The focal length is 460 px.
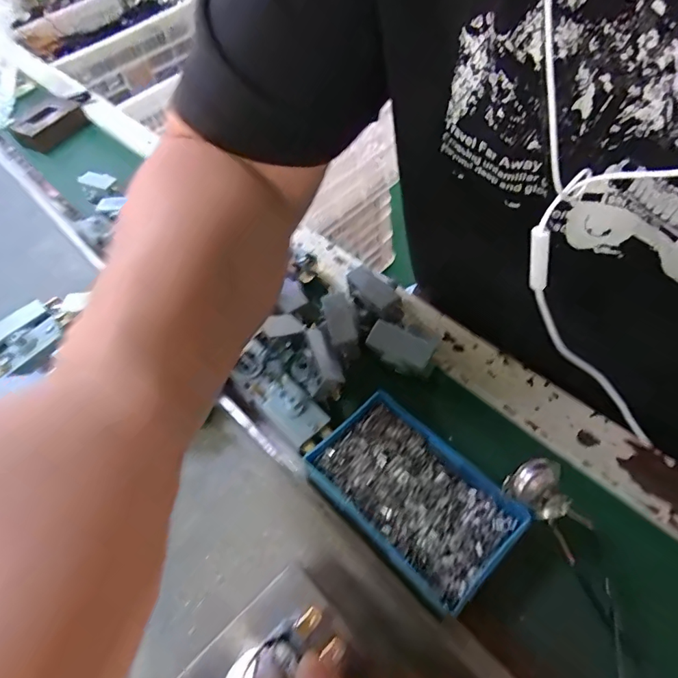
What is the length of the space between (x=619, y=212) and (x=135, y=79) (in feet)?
4.378

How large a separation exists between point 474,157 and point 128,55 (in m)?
1.250

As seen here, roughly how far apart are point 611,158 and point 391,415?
0.602 feet

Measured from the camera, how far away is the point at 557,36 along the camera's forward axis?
17.7cm

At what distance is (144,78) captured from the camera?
122.1 centimetres

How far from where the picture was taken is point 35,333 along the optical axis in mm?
324

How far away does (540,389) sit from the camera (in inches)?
12.26

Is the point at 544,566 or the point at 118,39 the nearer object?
the point at 544,566

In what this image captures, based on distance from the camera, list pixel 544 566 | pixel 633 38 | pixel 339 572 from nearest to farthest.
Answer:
pixel 633 38, pixel 339 572, pixel 544 566

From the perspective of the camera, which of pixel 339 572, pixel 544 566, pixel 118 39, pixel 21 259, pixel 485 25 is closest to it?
pixel 485 25

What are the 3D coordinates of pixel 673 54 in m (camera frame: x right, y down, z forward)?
(0.121, -0.103, 0.167)

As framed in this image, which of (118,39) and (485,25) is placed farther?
(118,39)

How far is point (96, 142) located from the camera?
0.626m

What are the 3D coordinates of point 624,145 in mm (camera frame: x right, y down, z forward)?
(124, -84, 201)

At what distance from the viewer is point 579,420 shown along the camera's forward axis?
0.294m

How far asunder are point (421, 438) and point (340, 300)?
12.2 centimetres

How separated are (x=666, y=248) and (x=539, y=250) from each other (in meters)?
0.066

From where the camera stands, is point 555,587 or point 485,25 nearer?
point 485,25

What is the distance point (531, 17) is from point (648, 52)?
4.7 cm

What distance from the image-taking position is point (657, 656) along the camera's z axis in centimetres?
21.5

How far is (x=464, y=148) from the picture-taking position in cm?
25.1

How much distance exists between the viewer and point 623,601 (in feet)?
0.766

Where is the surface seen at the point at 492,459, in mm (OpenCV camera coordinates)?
(101, 80, 306)
